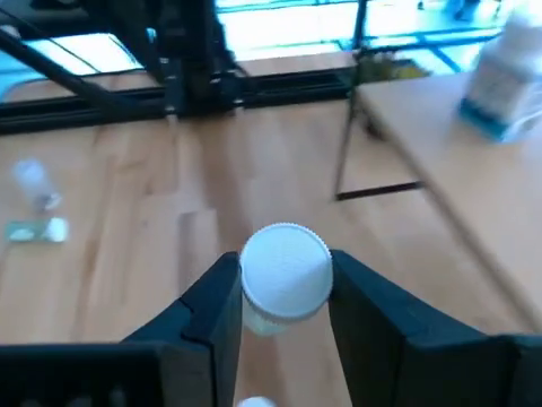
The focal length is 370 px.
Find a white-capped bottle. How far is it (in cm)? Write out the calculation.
Position in the image: (285, 271)
Edge pixels: (282, 223), (290, 324)
Size in the image = √((290 - 282)² + (324 - 223)²) = 101 px
Real size ≈ 2.8 cm
Distance = focal length × real size / size in the image = 370 × 2.8 / 101 = 10.3 cm
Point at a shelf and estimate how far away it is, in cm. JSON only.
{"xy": [470, 193], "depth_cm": 23.6}
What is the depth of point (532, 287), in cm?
18.6
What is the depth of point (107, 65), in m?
0.73
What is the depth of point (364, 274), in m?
0.09
